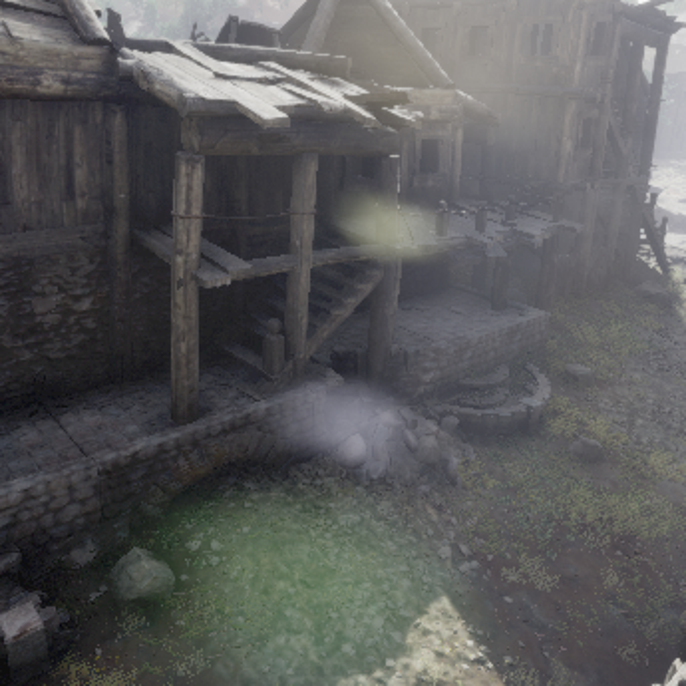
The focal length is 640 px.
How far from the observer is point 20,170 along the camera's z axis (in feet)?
33.1

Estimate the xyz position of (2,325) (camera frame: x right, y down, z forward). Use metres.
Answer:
(-5.51, -0.32, 10.65)

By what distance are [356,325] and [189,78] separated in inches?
294

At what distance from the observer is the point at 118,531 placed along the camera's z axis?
10.1 metres

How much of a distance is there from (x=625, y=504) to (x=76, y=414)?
10252 millimetres

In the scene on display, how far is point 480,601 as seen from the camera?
1047 centimetres

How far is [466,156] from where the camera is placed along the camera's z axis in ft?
71.5

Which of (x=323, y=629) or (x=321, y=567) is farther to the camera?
(x=321, y=567)

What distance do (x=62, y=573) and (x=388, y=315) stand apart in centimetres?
757

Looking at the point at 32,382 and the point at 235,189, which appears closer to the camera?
the point at 32,382

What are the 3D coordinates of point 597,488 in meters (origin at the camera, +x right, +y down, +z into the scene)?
(5.43, 3.05, 13.42)

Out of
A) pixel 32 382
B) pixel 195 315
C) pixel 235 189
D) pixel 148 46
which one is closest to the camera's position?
pixel 195 315

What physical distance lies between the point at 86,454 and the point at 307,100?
6.66 meters

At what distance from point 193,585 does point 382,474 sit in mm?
4271

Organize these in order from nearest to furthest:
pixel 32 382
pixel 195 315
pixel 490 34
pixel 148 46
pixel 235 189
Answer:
pixel 195 315
pixel 32 382
pixel 235 189
pixel 148 46
pixel 490 34

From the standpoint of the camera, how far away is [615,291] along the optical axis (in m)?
24.3

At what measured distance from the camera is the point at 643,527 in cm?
1228

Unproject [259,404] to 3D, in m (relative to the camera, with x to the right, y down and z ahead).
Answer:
(-1.47, 1.07, 11.53)

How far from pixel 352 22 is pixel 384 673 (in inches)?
658

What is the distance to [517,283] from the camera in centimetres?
2230

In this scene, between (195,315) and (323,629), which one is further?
(195,315)

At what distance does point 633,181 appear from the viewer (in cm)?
2324

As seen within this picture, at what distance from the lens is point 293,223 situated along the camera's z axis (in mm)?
11358
